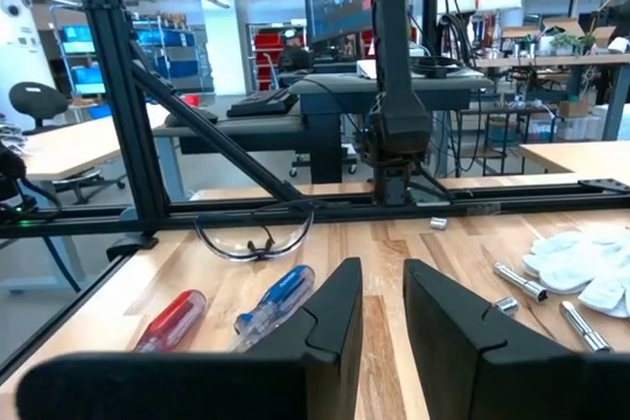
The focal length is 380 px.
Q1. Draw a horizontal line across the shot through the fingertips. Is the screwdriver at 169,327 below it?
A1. Yes.

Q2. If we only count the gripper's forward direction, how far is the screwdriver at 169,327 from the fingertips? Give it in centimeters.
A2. 17.1 cm.

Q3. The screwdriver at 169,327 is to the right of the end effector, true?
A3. No.

